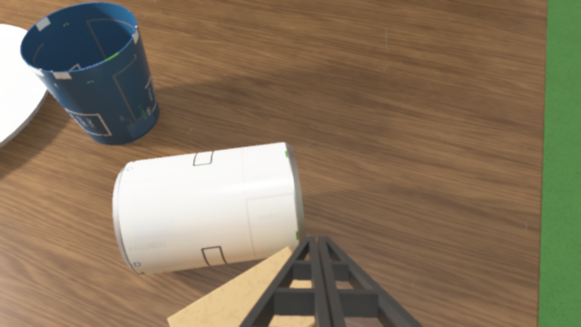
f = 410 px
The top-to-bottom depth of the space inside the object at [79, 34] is 9 cm.
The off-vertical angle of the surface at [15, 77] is 90 deg.
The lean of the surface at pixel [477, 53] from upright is 90 deg.
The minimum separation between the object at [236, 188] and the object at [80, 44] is 6 cm.
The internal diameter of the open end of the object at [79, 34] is 8 cm.
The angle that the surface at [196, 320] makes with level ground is 0 deg.
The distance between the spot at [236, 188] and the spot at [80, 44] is 22 cm.
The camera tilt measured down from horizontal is 54 deg.
